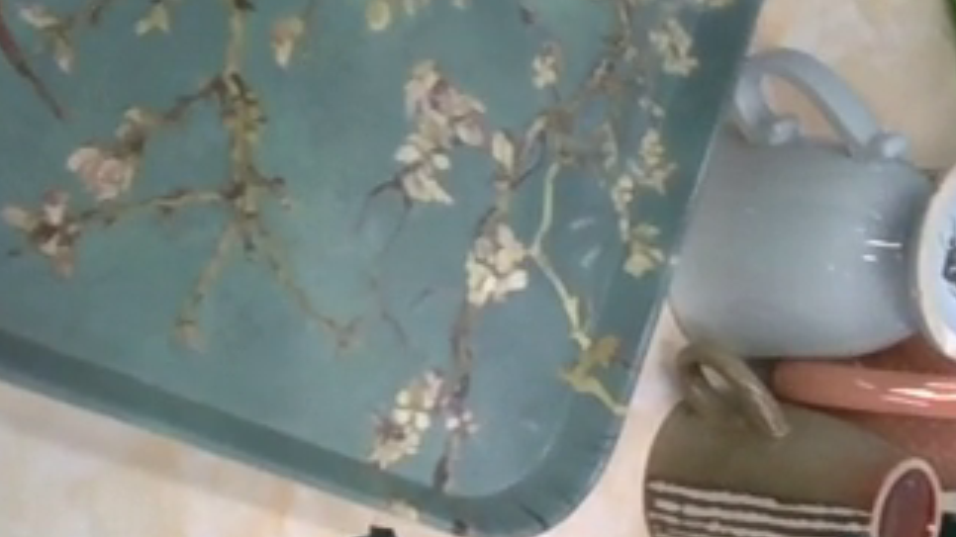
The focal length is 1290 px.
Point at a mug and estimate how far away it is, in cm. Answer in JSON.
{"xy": [776, 482], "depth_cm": 41.7}
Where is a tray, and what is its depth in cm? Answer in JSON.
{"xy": [129, 28], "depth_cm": 29.2}
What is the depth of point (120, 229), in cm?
29.8
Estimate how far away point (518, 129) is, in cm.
38.0
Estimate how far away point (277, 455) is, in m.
0.334
